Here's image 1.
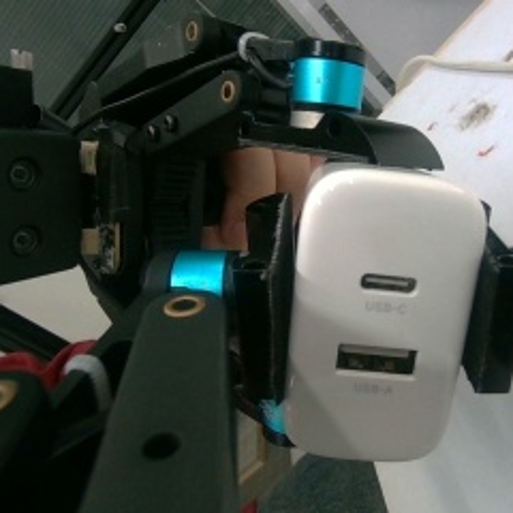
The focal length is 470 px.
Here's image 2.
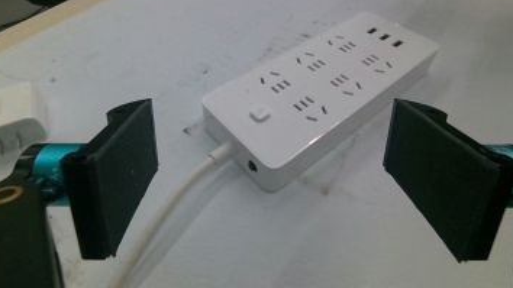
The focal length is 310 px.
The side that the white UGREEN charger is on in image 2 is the left.
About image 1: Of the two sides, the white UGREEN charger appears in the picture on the right.
